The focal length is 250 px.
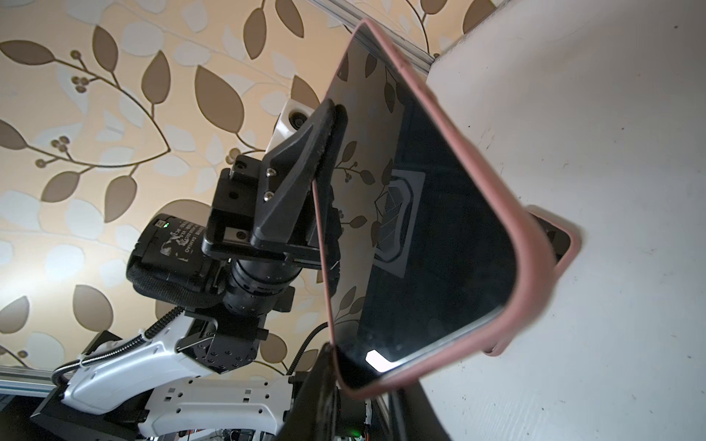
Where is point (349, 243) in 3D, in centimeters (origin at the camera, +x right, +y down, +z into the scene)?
(-0.4, 1.0, 9.4)

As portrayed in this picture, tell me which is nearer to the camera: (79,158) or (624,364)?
(624,364)

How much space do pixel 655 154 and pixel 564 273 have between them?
0.369 ft

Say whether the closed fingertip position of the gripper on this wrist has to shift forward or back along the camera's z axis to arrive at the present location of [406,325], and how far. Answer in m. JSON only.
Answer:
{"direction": "back", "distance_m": 0.033}

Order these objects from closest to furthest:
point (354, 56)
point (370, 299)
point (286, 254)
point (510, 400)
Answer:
point (370, 299) < point (354, 56) < point (286, 254) < point (510, 400)

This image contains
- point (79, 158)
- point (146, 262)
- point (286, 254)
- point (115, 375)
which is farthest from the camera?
point (79, 158)

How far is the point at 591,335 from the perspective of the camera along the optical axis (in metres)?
0.20

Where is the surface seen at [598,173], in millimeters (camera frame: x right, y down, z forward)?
(221, -36, 232)

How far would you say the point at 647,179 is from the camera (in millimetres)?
198

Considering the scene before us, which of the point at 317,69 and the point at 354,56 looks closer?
the point at 354,56

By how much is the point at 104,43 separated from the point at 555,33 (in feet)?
2.77

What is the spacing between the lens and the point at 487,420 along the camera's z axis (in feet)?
0.84

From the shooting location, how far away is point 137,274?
0.625ft

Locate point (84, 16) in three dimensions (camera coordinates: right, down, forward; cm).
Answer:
(-58.4, -38.9, 52.1)

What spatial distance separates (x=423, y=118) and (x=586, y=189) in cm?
25.9

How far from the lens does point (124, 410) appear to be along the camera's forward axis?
1.041ft

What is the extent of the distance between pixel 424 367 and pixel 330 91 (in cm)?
14.2

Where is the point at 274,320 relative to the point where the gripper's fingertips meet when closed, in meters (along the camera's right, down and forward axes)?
(-0.245, 0.230, 0.604)

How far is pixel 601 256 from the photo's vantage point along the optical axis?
211mm

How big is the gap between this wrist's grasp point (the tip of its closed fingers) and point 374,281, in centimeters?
3.7

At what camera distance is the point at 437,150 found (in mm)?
63

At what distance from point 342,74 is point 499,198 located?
12.0cm

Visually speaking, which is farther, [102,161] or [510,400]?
[102,161]

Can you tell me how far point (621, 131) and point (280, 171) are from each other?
11.79 inches

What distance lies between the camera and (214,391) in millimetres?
362

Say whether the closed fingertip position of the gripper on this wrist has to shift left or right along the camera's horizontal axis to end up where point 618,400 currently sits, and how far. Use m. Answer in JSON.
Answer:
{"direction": "right", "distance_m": 0.185}

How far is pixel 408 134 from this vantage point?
7.5cm
